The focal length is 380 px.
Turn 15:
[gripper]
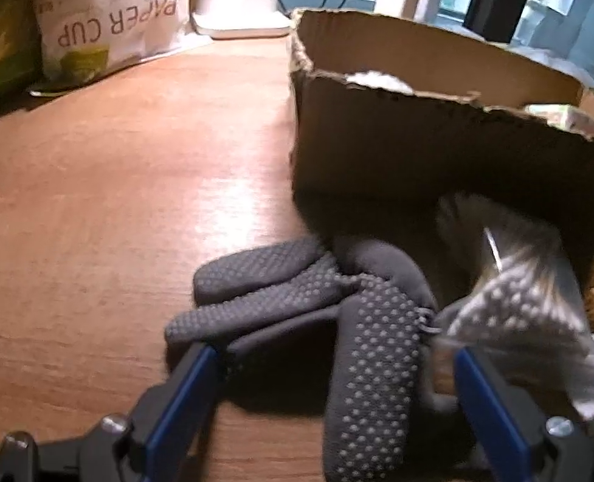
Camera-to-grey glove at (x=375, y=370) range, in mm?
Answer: About 100 mm
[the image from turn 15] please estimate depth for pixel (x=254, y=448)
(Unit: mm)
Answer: About 107 mm
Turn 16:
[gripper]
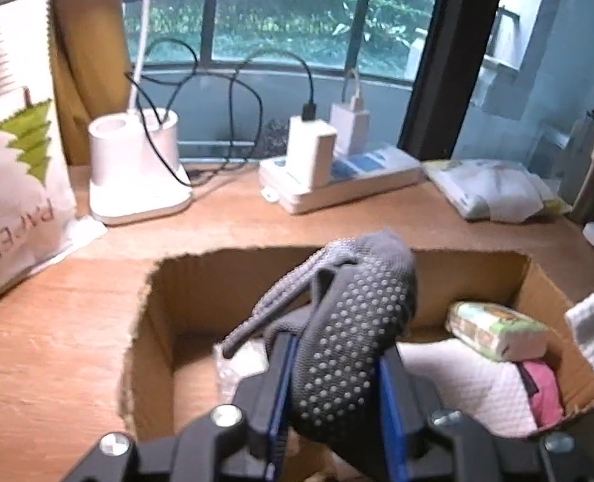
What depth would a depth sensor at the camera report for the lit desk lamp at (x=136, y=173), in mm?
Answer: About 333 mm
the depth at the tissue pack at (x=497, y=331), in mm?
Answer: About 195 mm
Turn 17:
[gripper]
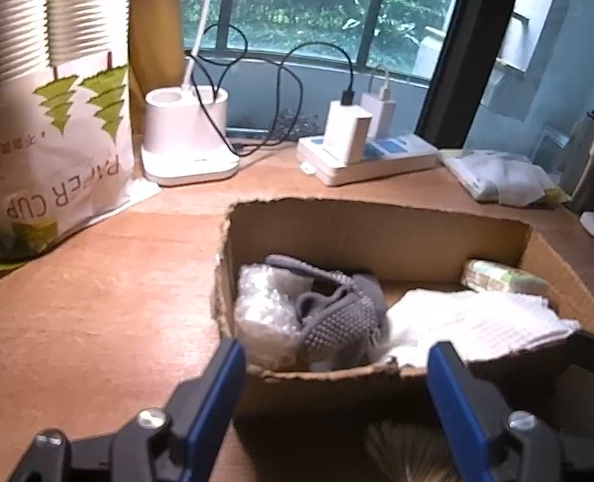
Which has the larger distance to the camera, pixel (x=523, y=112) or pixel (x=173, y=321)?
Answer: Pixel (x=523, y=112)
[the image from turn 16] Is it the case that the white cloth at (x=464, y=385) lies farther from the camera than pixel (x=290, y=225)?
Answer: No
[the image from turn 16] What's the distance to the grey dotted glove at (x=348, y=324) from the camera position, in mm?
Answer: About 111 mm
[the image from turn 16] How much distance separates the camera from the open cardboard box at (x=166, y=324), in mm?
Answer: About 206 mm
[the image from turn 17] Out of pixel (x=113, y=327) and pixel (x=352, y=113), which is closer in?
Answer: Pixel (x=113, y=327)
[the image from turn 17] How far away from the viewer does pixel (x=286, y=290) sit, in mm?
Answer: About 221 mm
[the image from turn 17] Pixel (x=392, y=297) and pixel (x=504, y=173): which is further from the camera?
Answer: Pixel (x=504, y=173)
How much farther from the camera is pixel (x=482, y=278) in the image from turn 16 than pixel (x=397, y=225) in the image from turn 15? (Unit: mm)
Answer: 62 mm
